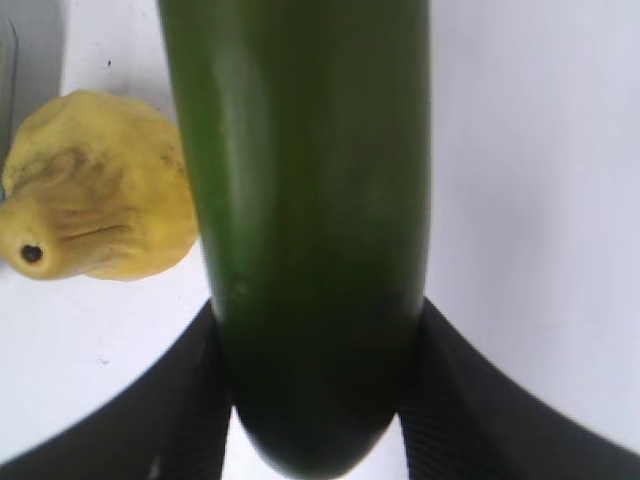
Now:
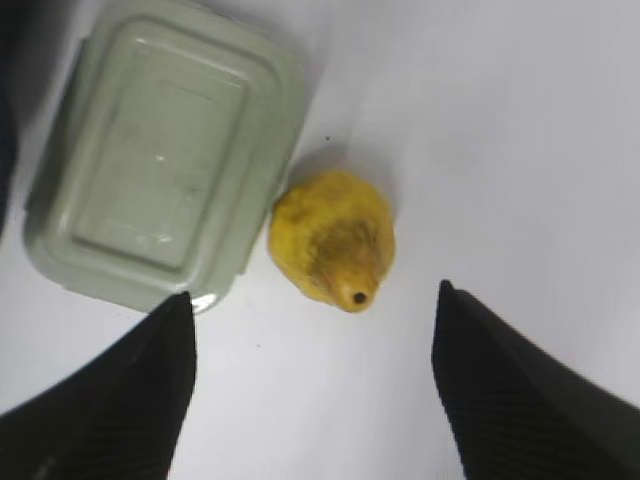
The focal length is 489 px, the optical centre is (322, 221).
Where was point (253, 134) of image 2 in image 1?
out of view
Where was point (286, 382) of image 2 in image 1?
hidden
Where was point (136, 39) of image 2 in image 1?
out of view
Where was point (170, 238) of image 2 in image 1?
out of view
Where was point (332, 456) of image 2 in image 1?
out of view
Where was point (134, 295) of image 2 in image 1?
out of view
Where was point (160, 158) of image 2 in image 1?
out of view
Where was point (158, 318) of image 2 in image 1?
on the gripper
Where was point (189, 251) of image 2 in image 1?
out of view
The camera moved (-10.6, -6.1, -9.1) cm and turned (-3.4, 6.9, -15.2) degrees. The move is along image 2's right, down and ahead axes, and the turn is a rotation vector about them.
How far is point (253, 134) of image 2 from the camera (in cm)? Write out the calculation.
Same point in image 1: out of view, so can't triangulate
Estimated depth ≈ 23.3 cm
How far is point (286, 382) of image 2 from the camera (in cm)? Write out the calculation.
Same point in image 1: hidden, so can't triangulate
Estimated depth ≈ 30.7 cm
